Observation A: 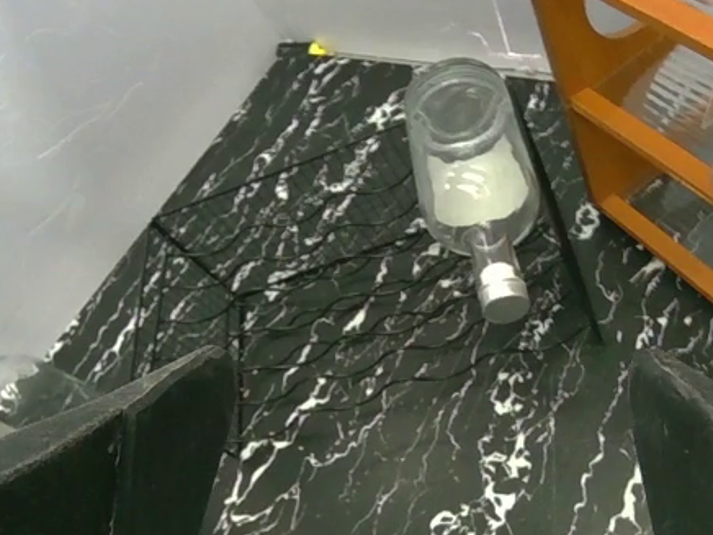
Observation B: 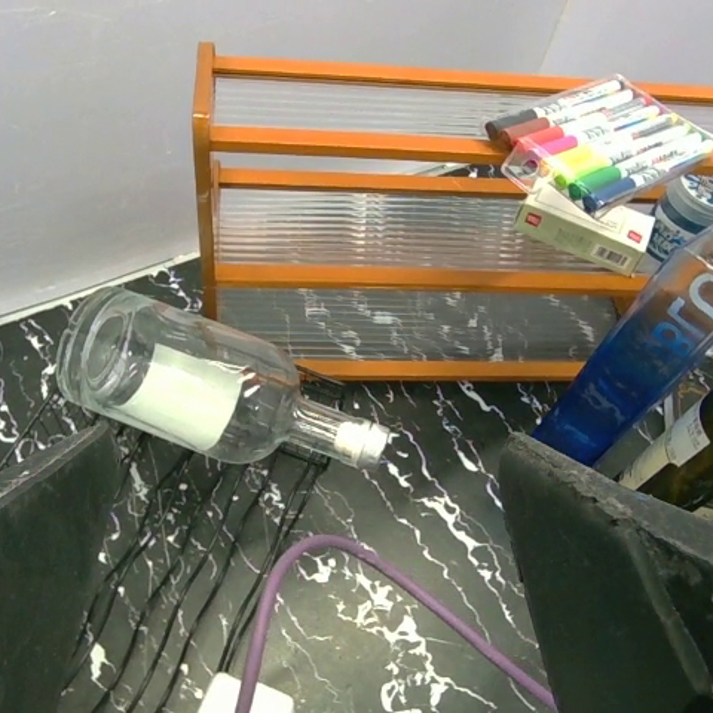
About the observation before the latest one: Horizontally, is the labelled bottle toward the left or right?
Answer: right
